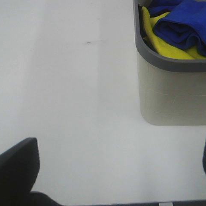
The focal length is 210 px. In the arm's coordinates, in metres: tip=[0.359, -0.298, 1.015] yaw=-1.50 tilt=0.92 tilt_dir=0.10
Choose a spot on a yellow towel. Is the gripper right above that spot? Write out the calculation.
Yellow towel: pixel (170, 49)
Where the gripper would land: (122, 202)
Offset right in the picture ≈ 0.093 m
Offset up in the picture ≈ 0.243 m
Picture right, in the arm's axes = (cos(yaw), sin(yaw)) = (cos(-1.50), sin(-1.50)) = (0.071, -0.997)
Picture up, in the arm's axes = (-sin(yaw), cos(yaw)) = (0.997, 0.071)
Move = offset right × picture right + offset up × picture up = 0.093 × (0.071, -0.997) + 0.243 × (0.997, 0.071) = (0.249, -0.075) m
Goal = tip + move = (0.359, -0.298) + (0.249, -0.075) = (0.608, -0.373) m
Length of the move = √(0.249² + (-0.075)²) = 0.260 m
Lined up (within 0.02 m)? 0.260 ≥ 0.02, so no
